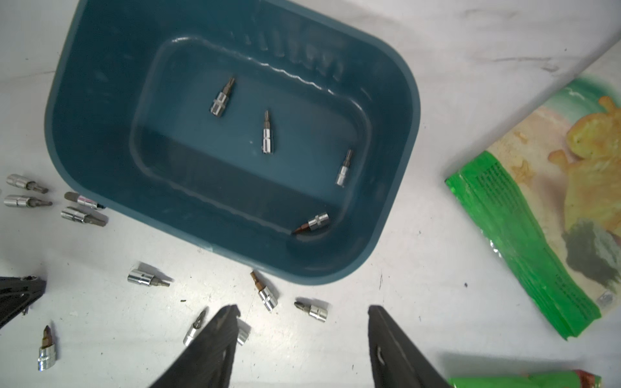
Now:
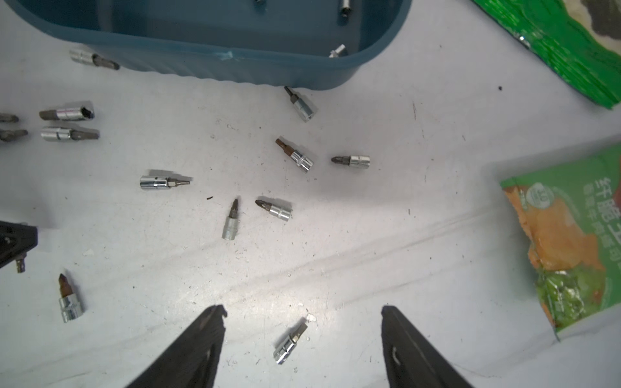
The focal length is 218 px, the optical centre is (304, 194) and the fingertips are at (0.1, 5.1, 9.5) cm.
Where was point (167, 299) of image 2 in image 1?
[125, 372]
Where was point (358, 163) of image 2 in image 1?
[316, 315]
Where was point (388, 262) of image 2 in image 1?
out of view
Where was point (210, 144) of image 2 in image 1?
[195, 256]
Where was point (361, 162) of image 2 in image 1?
[319, 315]
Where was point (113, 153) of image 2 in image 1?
[114, 239]
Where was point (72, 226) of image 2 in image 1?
[67, 288]
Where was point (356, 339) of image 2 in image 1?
out of view
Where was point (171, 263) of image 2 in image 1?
[137, 344]
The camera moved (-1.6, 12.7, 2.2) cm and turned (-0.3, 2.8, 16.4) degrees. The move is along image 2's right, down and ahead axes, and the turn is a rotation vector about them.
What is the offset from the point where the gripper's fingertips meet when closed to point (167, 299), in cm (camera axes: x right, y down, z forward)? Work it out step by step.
In image 1: (125, 372)
Lens distortion: small
Corrected for the turn = (125, 372) rotated by (0.3, -2.8, -16.4) degrees = (168, 423)
Shift in y = 423 - 299 = 124 px
Pixels from centre = 423 - 194 = 229 px
Depth = (focal length * move down - pixels from centre * move ahead) / shift = (218 * 12.7 - 229 * 2.2) / 124 = (2768.6 - 503.8) / 124 = 2264.8 / 124 = 18.3 cm
Right of the camera: about -11.6 cm
Down from the camera: about 8.3 cm
Offset = (right, down, depth) - fingertips = (-11.6, 8.3, 18.3) - (0.1, 5.1, 9.5) = (-11.7, 3.2, 8.8) cm
Between the fingers? no
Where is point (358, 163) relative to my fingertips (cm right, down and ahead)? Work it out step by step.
In image 1: (316, 315)
Lens distortion: small, but non-square pixels can throw off triangulation
Estimated depth: about 19.2 cm
Right of the camera: about 4.8 cm
Down from the camera: about -2.5 cm
Offset = (right, down, depth) - fingertips = (4.8, -2.5, 19.2) - (0.1, 5.1, 9.5) = (4.7, -7.6, 9.7) cm
Between the fingers? no
